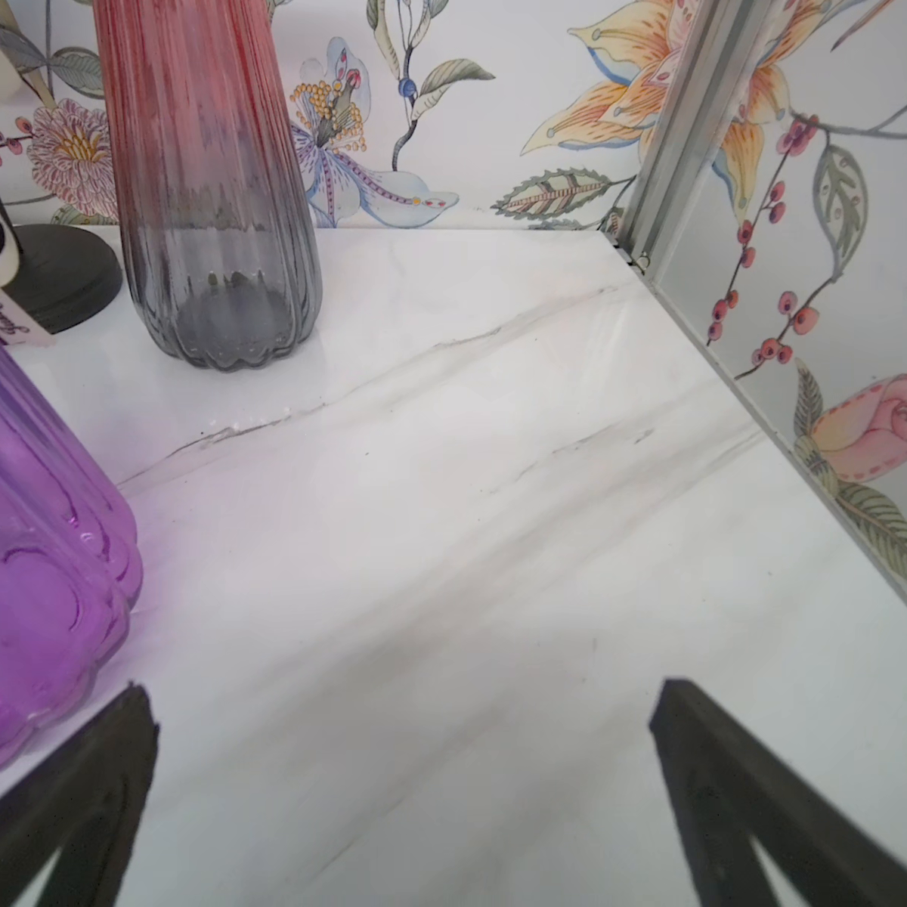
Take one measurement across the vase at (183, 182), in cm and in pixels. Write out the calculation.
Actual size ≈ 8.3 cm
Edges: (116, 191), (298, 167)
Size in the image = √((298 - 116)² + (191 - 167)²) = 184 px
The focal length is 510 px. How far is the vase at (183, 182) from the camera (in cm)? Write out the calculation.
Distance from the camera = focal length × actual size / size in the image = 510 × 8.3 / 184 = 23.0 cm
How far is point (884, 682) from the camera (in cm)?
18.7
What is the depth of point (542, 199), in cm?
45.4
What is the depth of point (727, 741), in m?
0.078
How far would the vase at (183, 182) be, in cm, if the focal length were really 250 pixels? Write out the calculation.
Distance from the camera = focal length × actual size / size in the image = 250 × 8.3 / 184 = 11.3 cm
